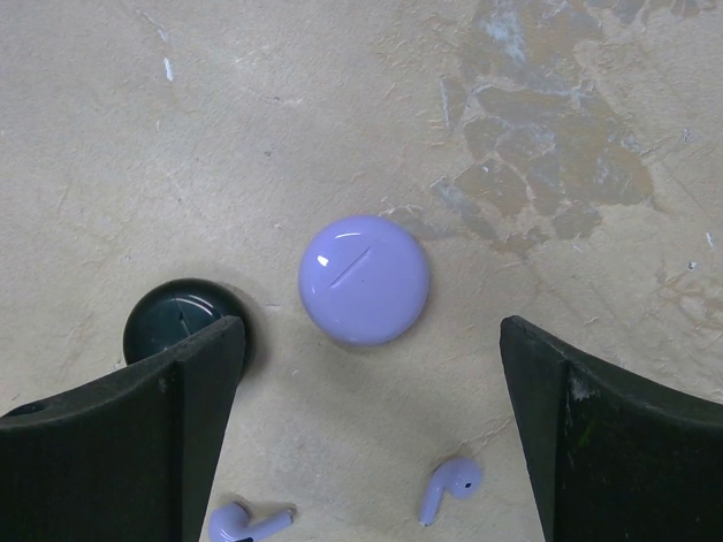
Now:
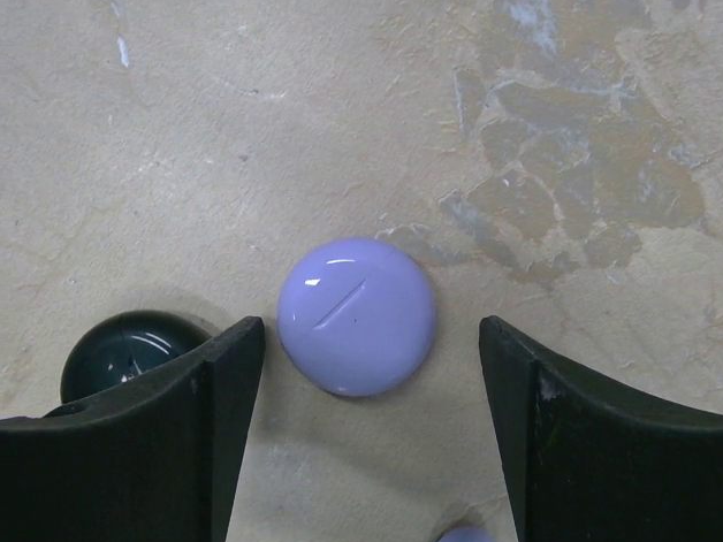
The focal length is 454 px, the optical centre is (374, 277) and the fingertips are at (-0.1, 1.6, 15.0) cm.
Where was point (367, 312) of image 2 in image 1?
[372, 275]
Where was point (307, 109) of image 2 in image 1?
[320, 112]
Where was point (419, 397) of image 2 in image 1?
[417, 350]
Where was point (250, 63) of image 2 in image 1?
[272, 76]
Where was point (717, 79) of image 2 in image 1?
[660, 81]
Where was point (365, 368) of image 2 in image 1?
[371, 322]
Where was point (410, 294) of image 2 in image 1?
[407, 262]
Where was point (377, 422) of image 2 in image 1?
[382, 372]
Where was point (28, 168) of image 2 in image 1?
[91, 165]
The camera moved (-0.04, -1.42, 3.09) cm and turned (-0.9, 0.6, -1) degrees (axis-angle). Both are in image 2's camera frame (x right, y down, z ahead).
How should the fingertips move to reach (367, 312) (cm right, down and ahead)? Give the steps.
Match in image 1: (372, 275)
Lens distortion: small
Corrected for the turn = (372, 275) rotated by (0.9, -0.6, 1) degrees = (367, 268)
Parallax in y = 268 - 312 = -44 px
Pixels from centre = 268 - 277 = -9 px
Depth = (focal length * move down - pixels from centre * move ahead) / parallax = (454 * (-1.42) - (-9) * 3.09) / (-44) = (-644.68 - (-27.81)) / (-44) = -616.87 / (-44) = 14.0 cm
Right of the camera = (x - centre x) * depth / focal length = (367 - 374) * 14.0 / 454 = -0.2 cm
Down from the camera = (y - centre y) * depth / focal length = (312 - 277) * 14.0 / 454 = 1.1 cm
Offset = (right, down, depth) - fingertips = (-0.2, 1.1, 14.0) - (-0.1, 1.6, 15.0) = (-0.1, -0.5, -1.0) cm
Would closing now pinch that exact spot? maybe
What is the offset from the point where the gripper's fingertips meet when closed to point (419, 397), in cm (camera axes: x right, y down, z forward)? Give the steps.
Match in image 1: (417, 350)
Lens distortion: small
Corrected for the turn = (417, 350) rotated by (0.9, -0.6, 1) degrees = (411, 343)
Parallax in y = 343 - 397 = -54 px
Pixels from centre = 343 - 277 = 66 px
Depth = (focal length * move down - pixels from centre * move ahead) / parallax = (454 * (-1.42) - 66 * 3.09) / (-54) = (-644.68 - 203.94) / (-54) = -848.62 / (-54) = 15.7 cm
Right of the camera = (x - centre x) * depth / focal length = (419 - 374) * 15.7 / 454 = 1.6 cm
Down from the camera = (y - centre y) * depth / focal length = (397 - 277) * 15.7 / 454 = 4.1 cm
Offset = (right, down, depth) - fingertips = (1.6, 4.1, 15.7) - (-0.1, 1.6, 15.0) = (1.7, 2.5, 0.7) cm
Would closing now pinch that exact spot? no
